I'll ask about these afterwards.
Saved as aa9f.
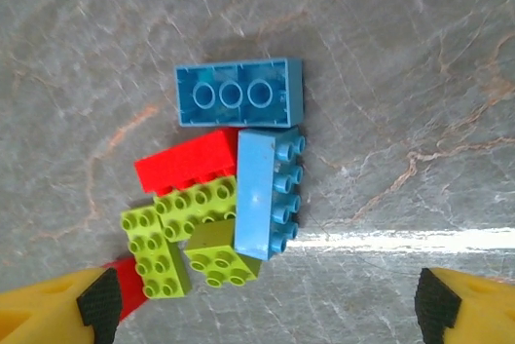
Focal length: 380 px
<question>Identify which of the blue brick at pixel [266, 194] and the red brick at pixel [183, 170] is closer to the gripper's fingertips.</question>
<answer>The blue brick</answer>
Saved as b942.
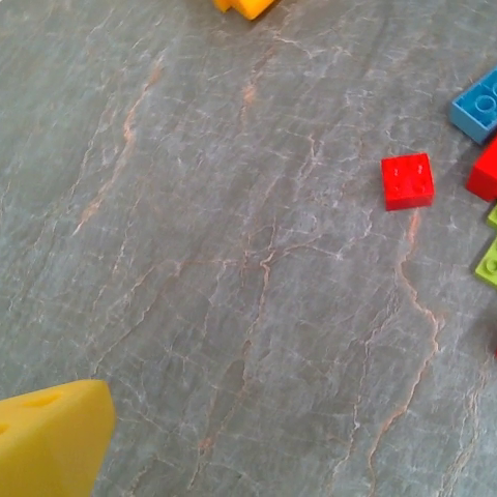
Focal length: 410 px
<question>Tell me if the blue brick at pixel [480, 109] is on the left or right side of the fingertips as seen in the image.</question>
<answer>Right</answer>
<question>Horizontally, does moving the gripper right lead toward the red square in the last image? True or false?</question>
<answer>True</answer>
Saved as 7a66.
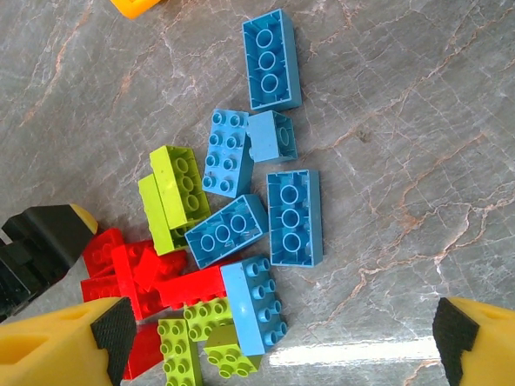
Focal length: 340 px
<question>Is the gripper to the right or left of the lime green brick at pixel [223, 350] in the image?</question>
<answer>Right</answer>
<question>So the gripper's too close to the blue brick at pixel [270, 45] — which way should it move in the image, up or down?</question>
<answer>Down</answer>
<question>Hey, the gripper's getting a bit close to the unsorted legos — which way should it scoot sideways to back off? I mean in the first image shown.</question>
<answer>Right</answer>
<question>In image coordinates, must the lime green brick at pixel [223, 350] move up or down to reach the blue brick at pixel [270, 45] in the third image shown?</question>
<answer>Up</answer>
